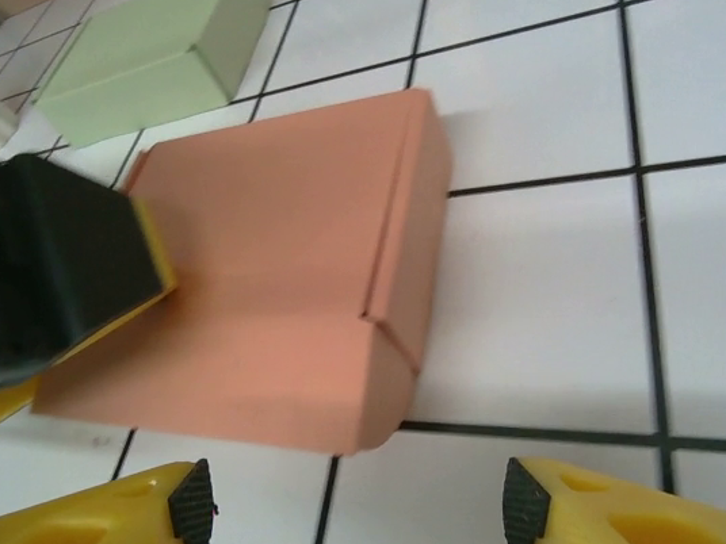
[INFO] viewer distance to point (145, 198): 24.6 cm
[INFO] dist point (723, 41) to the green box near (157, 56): 29.2 cm
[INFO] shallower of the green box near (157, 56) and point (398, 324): point (398, 324)
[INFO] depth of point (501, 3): 28.7 cm
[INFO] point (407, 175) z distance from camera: 18.9 cm
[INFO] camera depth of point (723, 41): 21.7 cm
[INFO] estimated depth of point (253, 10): 37.2 cm
